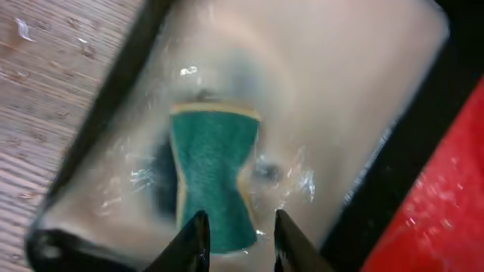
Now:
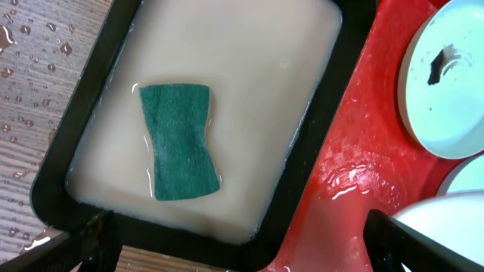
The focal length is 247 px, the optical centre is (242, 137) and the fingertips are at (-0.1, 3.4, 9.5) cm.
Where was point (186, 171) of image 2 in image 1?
[217, 222]
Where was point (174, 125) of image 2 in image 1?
[207, 165]
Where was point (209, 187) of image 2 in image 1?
[244, 241]
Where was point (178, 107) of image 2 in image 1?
[215, 143]
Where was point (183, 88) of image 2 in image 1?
[225, 120]
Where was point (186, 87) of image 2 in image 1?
[229, 118]
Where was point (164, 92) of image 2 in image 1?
[201, 123]
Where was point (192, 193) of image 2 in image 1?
[222, 245]
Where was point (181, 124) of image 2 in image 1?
[216, 164]
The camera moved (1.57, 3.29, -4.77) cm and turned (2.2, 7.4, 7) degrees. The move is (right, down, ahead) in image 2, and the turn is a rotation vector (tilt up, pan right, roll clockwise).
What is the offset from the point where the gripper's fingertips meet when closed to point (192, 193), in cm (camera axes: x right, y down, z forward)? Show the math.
Match in image 1: (222, 245)
Lens distortion: small
With the camera's turn undone = (222, 245) rotated by (-2.2, -7.4, -7) degrees = (203, 262)
Parallax in y = 262 - 193 = 69 px
Pixels from centre = 262 - 137 = 125 px
Depth = (focal length * move down - pixels from centre * move ahead) / parallax = (247 * 3.29 - 125 * (-4.77)) / 69 = (812.63 - (-596.25)) / 69 = 1408.88 / 69 = 20.4 cm
Right of the camera = (x - centre x) * depth / focal length = (192 - 242) * 20.4 / 247 = -4.1 cm
Down from the camera = (y - centre y) * depth / focal length = (193 - 137) * 20.4 / 247 = 4.6 cm
From the fingertips = (right, down, depth) - fingertips = (-4.1, 4.6, 20.4) - (-0.1, 3.4, 9.5) = (-4.0, 1.2, 10.9) cm
Is that point where the fingertips would close? no
